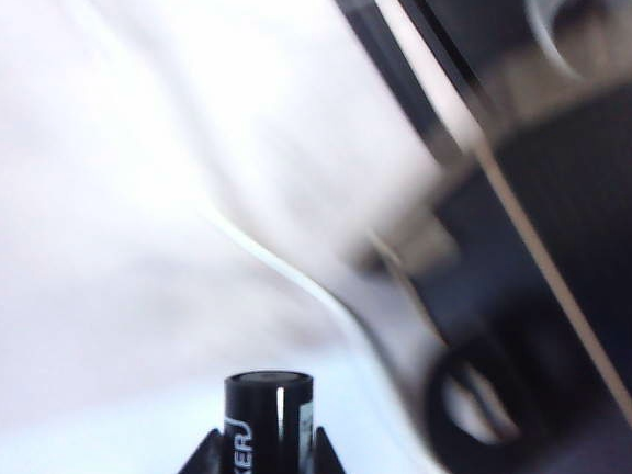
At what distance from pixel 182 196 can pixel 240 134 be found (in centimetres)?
3.6

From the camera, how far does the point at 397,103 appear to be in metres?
0.229

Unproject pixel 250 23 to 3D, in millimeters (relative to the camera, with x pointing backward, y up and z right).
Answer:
(-222, 94, -29)

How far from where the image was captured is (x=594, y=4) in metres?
0.254

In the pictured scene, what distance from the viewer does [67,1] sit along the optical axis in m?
0.206

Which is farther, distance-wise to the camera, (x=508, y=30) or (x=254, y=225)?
(x=508, y=30)

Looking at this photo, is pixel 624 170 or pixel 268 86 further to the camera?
pixel 268 86

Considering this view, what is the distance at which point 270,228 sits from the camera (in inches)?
7.89

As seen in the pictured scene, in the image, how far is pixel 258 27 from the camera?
0.729 ft

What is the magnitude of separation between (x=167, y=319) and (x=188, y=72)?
0.102 metres

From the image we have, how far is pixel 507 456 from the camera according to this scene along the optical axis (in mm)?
121

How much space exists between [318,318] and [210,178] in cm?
7.1

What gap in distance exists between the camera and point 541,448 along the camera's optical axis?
12.3 cm

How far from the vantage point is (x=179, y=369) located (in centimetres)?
18.0

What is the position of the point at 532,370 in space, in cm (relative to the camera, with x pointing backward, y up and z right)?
(-11.9, -3.2, 5.2)

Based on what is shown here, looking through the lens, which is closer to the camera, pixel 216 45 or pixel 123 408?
pixel 123 408

